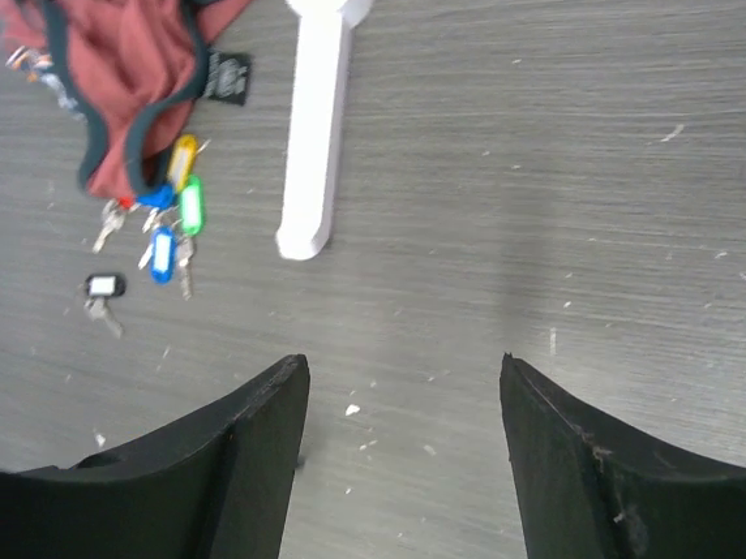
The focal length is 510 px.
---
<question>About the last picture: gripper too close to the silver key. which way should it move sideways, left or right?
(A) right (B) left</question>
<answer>(A)</answer>
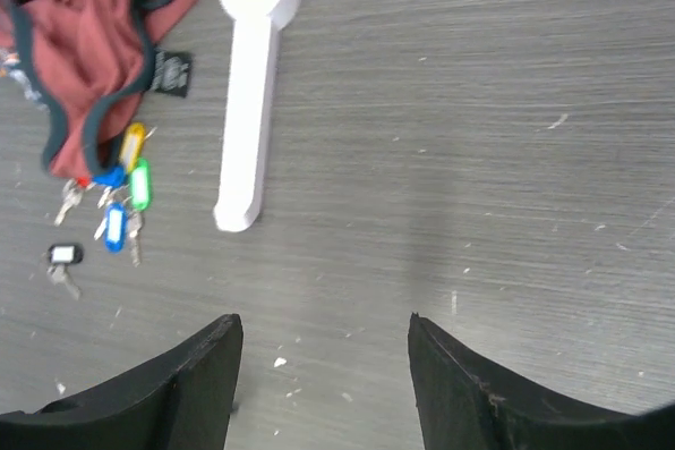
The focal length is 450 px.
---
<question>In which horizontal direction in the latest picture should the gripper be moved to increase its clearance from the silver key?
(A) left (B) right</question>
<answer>(B)</answer>
